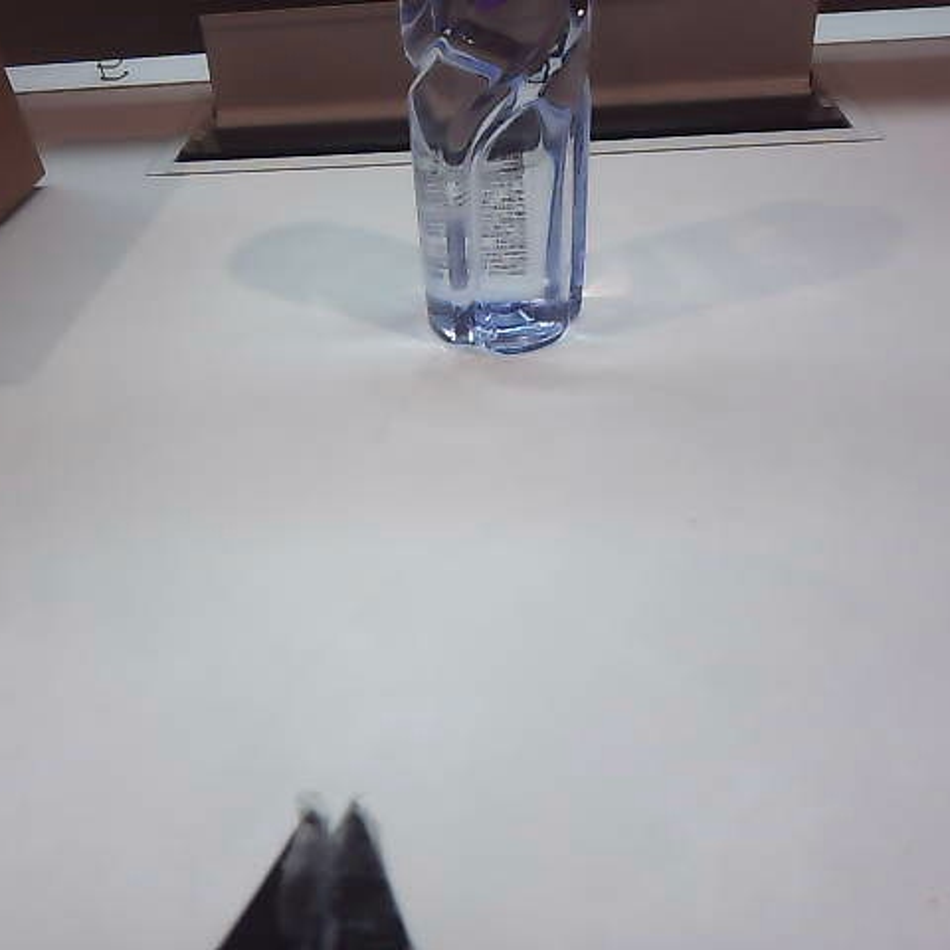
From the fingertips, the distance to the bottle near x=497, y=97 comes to twenty-five centimetres.
